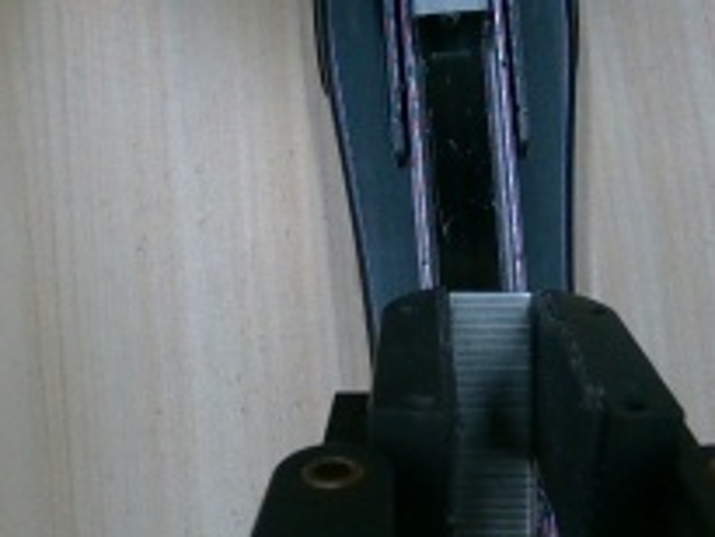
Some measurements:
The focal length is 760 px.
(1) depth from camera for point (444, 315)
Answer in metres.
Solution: 0.093
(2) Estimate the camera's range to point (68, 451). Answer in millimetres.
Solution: 168
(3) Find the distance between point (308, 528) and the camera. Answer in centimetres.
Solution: 6.3
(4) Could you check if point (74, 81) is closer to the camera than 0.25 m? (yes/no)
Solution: yes
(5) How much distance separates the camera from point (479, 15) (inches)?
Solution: 5.0
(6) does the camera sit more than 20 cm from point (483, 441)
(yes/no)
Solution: no
